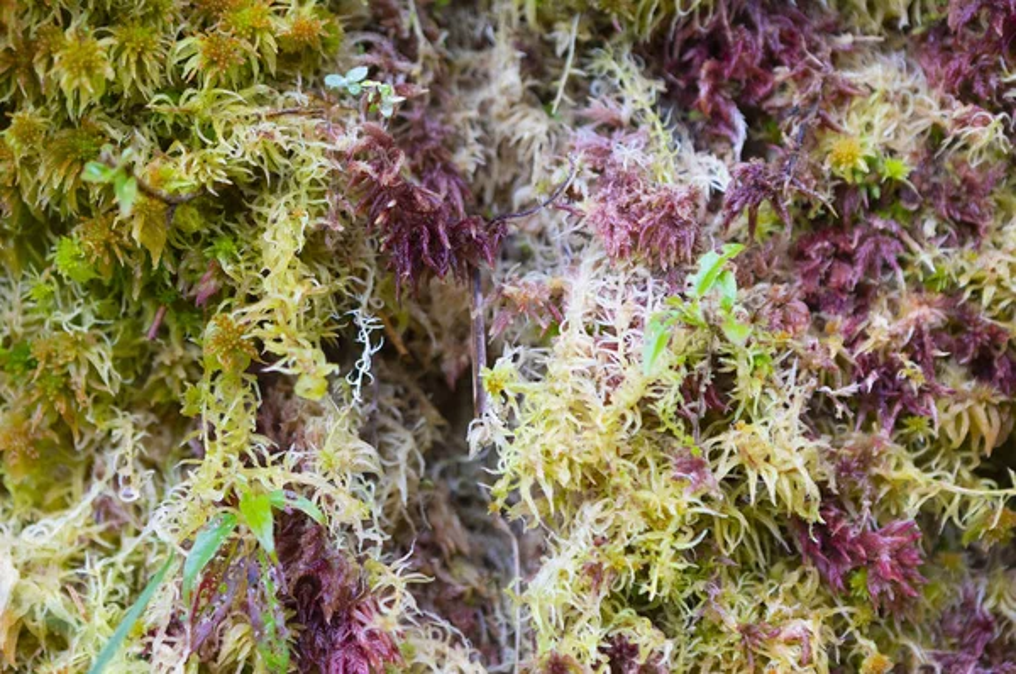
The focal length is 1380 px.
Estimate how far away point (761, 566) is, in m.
0.248
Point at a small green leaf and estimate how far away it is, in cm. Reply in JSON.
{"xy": [205, 551], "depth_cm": 22.5}
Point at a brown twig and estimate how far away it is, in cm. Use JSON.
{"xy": [476, 295], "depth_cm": 25.7}
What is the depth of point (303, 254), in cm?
25.0
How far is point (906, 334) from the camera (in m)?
0.252
